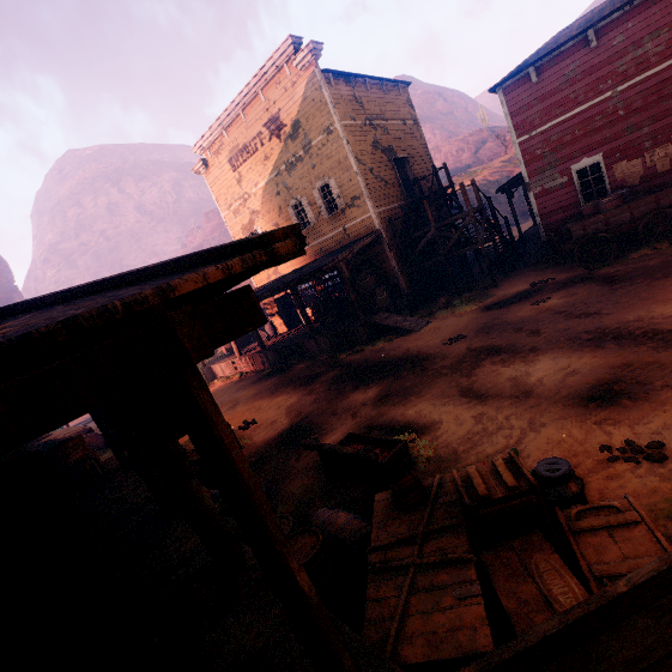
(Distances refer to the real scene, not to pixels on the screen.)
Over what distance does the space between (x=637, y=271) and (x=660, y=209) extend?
269 centimetres

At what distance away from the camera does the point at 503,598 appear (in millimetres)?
2974

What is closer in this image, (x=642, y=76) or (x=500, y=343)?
(x=500, y=343)

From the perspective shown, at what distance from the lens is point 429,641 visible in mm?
2718

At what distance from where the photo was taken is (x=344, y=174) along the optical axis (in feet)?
58.3

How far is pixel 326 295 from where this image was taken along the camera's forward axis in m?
21.2

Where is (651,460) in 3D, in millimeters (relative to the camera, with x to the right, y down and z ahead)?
(3708, 1469, 4495)

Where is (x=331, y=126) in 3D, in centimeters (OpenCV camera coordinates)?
(-21, -923, 1722)

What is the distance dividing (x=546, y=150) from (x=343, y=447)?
1449 centimetres

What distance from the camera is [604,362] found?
278 inches

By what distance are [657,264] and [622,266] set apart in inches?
41.5

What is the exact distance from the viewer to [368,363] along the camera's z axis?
44.1ft

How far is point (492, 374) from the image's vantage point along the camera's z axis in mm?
8488

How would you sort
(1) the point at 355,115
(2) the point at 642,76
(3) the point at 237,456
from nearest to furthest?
1. (3) the point at 237,456
2. (2) the point at 642,76
3. (1) the point at 355,115

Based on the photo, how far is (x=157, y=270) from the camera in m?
1.72

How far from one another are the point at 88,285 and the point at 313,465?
6859mm

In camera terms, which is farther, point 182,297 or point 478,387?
point 478,387

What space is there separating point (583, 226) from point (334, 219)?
1056 cm

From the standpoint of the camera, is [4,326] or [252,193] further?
[252,193]

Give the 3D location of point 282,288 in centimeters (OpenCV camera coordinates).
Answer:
(-239, -211, 1703)

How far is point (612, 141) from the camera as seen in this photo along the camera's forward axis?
1349 centimetres

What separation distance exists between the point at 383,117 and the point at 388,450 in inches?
733

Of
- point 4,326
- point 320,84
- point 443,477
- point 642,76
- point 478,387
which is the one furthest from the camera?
point 320,84
